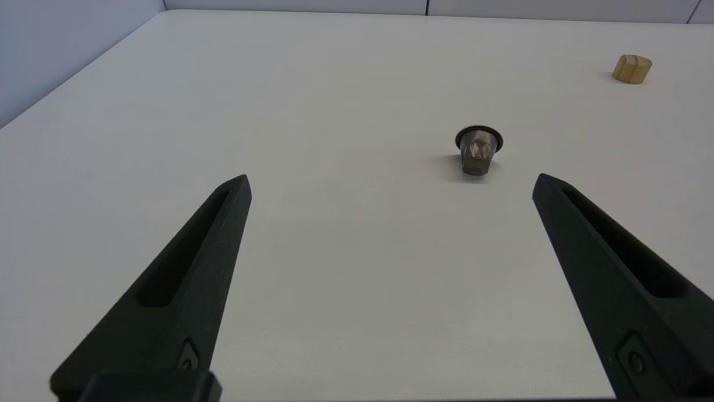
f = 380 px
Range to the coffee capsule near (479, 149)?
around 0.271 metres

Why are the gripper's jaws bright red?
The gripper's jaws aren't red; they are a very dark, blackish colour.

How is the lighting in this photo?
Soft, even and slightly dim

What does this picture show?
Two gripper jaws reach over a plain white surface that holds a small metallic capsule-like object and, farther back on the right, a small golden-tan block-like object.

